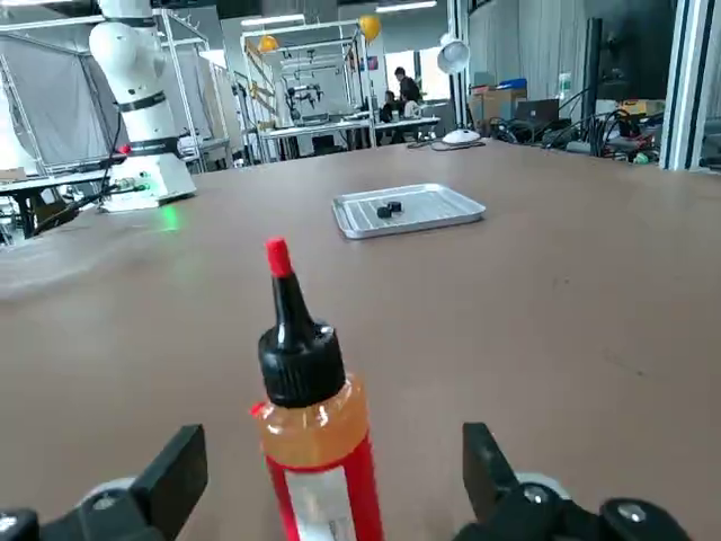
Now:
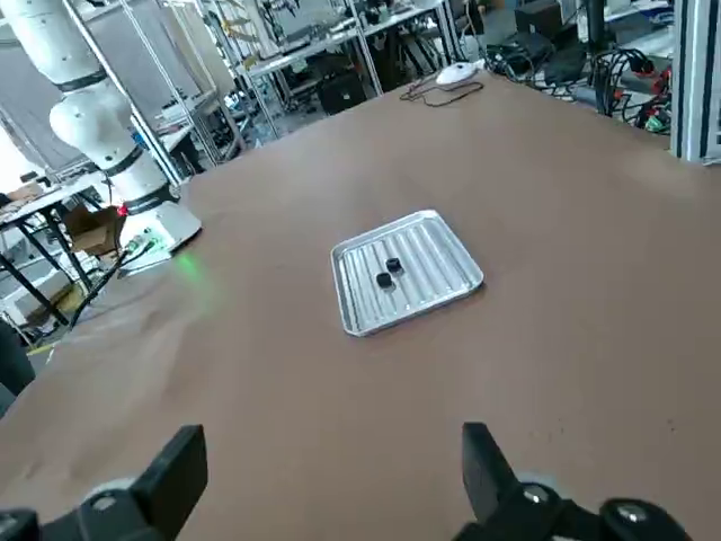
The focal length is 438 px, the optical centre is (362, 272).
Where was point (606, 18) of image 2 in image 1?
[596, 115]
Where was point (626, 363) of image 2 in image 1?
[629, 251]
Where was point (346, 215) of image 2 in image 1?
[347, 190]
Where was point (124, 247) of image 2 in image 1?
[115, 182]
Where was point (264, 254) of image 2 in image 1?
[258, 206]
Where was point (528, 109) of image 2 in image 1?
[527, 154]
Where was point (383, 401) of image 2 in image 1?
[376, 269]
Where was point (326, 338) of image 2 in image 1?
[317, 241]
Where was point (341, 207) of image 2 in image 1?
[343, 187]
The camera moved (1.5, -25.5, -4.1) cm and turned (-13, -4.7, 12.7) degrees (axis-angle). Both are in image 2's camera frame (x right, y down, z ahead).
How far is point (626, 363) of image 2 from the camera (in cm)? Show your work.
In image 1: (629, 251)
Lens distortion: small
With the camera's turn undone = (629, 251) rotated by (13, 4.7, -12.7) degrees = (673, 74)
Disparity in y = 74 - 363 = -289 px
Pixels from centre = 74 - 272 = -198 px
Depth = (focal length * move down - pixels from centre * move ahead) / disparity = (438 * (-25.5) - (-198) * (-4.1)) / (-289) = (-11169 - 811.8) / (-289) = -11980.8 / (-289) = 41.5 cm
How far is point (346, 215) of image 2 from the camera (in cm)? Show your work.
In image 1: (347, 190)
Lens distortion: small
With the camera's turn undone = (347, 190) rotated by (13, 4.7, -12.7) degrees = (353, 83)
Disparity in y = 83 - 215 = -132 px
Pixels from centre = 83 - 272 = -189 px
Depth = (focal length * move down - pixels from centre * move ahead) / disparity = (438 * (-25.5) - (-189) * (-4.1)) / (-132) = (-11169 - 774.9) / (-132) = -11943.9 / (-132) = 90.5 cm
